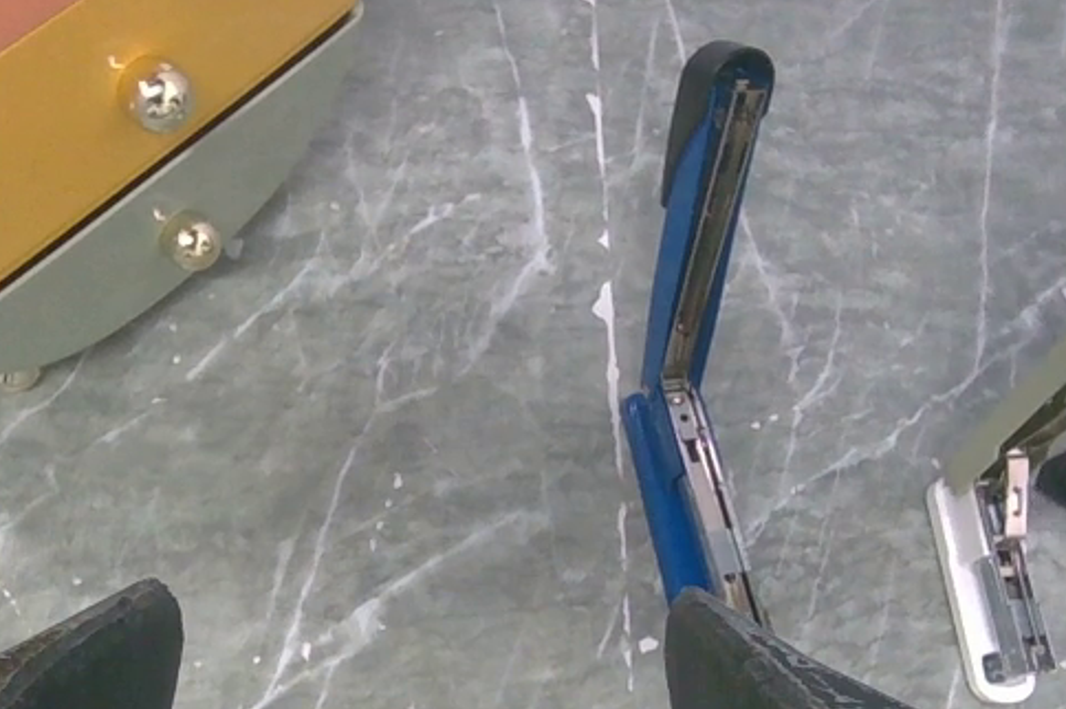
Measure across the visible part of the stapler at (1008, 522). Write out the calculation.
Actual size ≈ 15.5 cm
Opposite edges: (964, 672), (1063, 338)
Size in the image = √((1063 − 964)² + (672 − 338)²) = 348 px
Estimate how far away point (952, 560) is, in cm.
44.4
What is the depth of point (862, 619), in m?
0.431
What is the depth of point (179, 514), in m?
0.398
